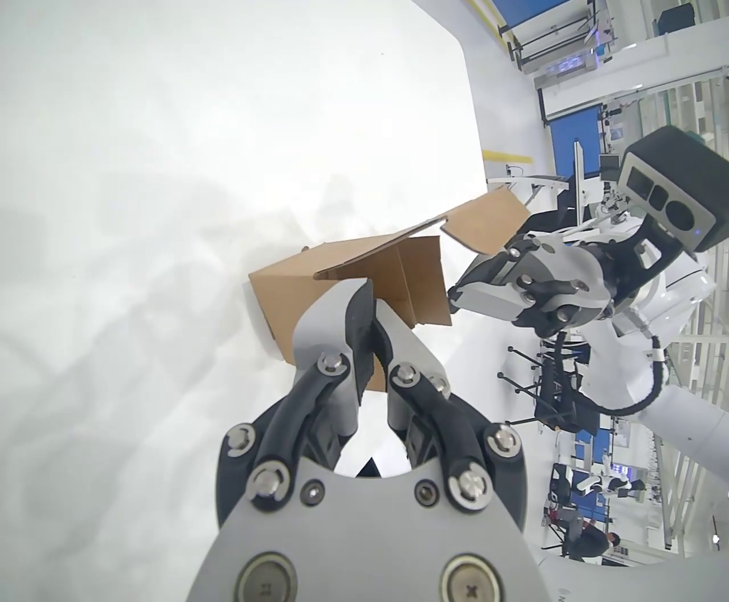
[request] Depth to the spot at pixel (561, 579), please.
[reply] About 11.9 inches.
[request] Taking 3 inches as the threshold, is the cardboard box at (296, 284) beyond it from the camera?
[reply] Yep.
[request] Can you tell how far the spot at pixel (226, 316) is from the camera?
[reply] About 7.8 inches.
[request] Would the spot at pixel (667, 275) be farther from the viewpoint than the spot at pixel (373, 431)?
[reply] Nope.
[request] What's the 3D distance the cardboard box at (296, 284) to the spot at pixel (622, 69)?
[reply] About 238.0 inches.
[request] How far into the scene is the spot at pixel (475, 386), counting from the camera?
[reply] About 86.5 inches.
